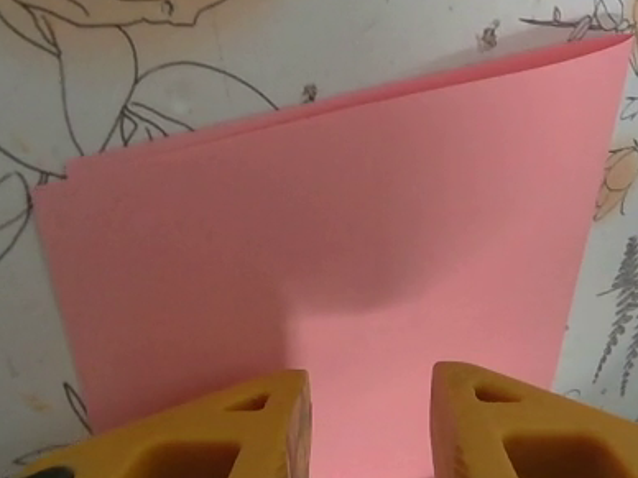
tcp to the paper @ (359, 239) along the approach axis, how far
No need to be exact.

1 cm

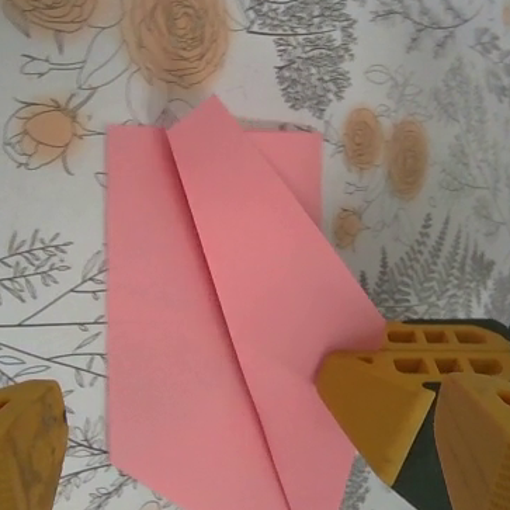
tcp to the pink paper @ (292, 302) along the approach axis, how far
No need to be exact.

8 cm

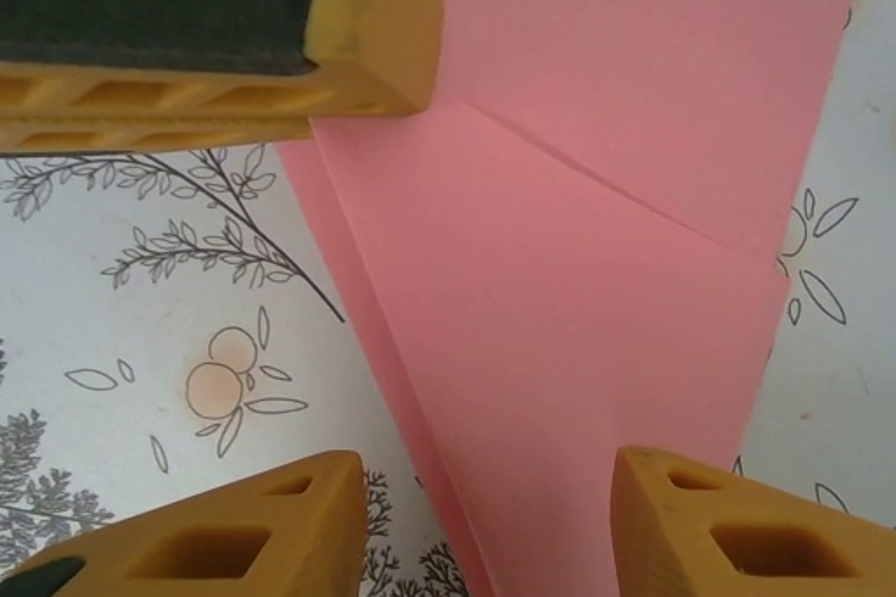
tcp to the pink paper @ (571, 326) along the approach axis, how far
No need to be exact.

3 cm

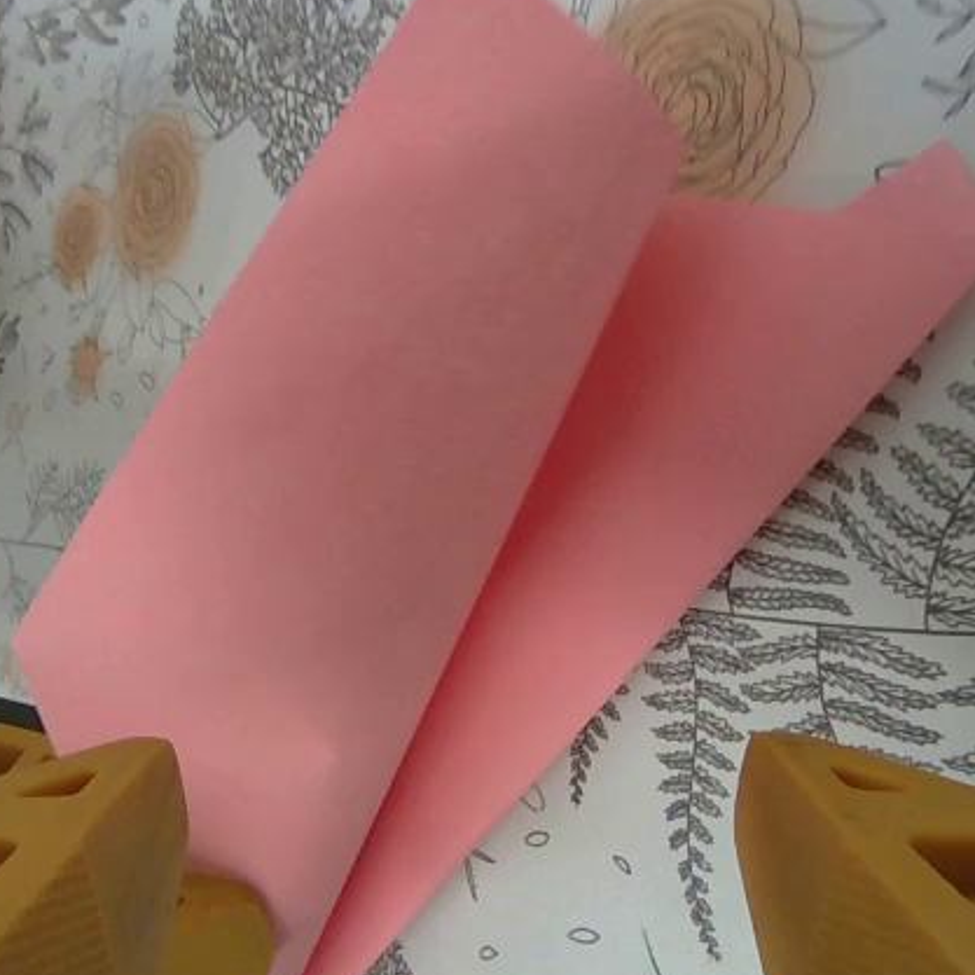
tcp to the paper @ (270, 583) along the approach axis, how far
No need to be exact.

3 cm

